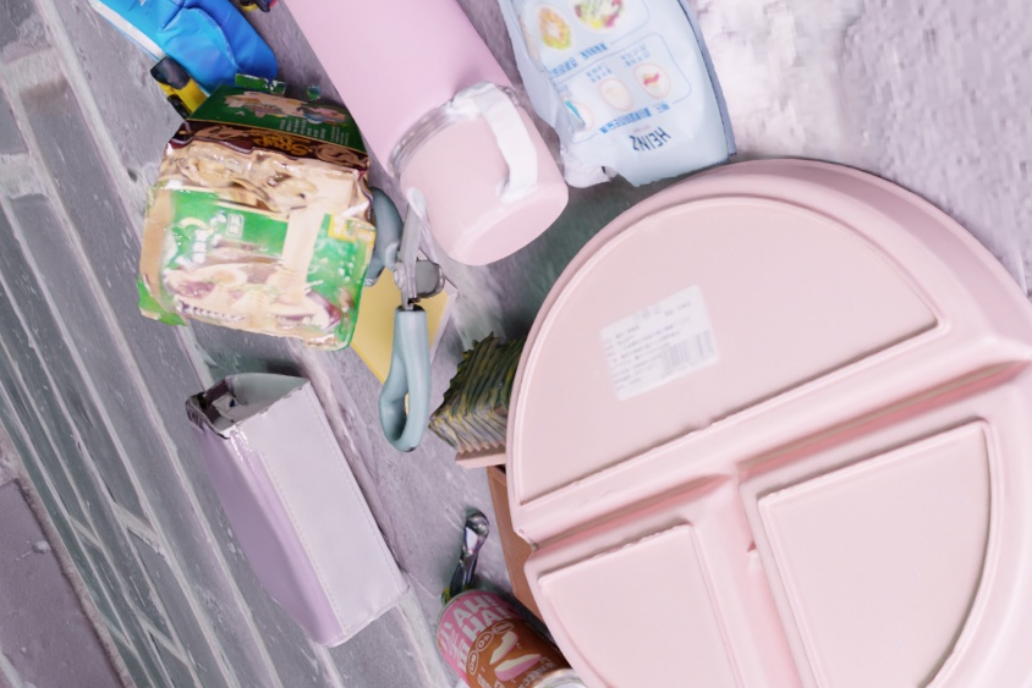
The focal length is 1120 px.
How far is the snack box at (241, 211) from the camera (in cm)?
61.9
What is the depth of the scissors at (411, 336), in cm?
59.1
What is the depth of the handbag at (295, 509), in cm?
89.4
